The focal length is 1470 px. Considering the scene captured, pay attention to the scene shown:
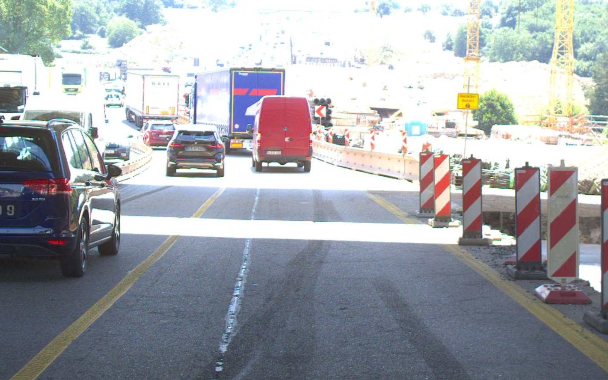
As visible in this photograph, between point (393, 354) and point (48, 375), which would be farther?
point (393, 354)

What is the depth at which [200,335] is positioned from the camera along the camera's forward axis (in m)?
11.4

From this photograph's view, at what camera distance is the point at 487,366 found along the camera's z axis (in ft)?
32.7

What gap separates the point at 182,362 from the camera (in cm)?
1002

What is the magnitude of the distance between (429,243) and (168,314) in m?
8.99

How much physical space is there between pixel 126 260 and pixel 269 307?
4755 millimetres

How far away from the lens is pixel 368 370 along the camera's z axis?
9779mm

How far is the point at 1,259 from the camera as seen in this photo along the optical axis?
1411 centimetres

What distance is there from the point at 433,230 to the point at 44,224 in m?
10.8

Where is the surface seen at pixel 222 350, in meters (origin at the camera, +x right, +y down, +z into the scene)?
(-0.59, 1.15, 10.59)

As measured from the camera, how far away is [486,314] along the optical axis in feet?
42.6

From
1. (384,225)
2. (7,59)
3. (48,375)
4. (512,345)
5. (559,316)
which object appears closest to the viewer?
(48,375)

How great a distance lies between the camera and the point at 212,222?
24651 millimetres

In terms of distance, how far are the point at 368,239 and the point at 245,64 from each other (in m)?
45.8

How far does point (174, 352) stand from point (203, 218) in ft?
50.2

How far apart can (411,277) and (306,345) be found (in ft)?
18.1

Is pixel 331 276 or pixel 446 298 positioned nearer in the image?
pixel 446 298

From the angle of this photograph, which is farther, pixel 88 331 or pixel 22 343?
pixel 88 331

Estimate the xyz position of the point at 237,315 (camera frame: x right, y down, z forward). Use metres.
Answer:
(-0.57, 1.07, 12.56)

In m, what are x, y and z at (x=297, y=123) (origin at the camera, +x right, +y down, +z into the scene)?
(-0.23, -2.23, 49.73)

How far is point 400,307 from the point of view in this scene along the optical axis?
1327cm

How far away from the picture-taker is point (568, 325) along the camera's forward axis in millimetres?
12257

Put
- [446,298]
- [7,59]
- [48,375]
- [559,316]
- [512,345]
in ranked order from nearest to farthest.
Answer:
[48,375] → [512,345] → [559,316] → [446,298] → [7,59]
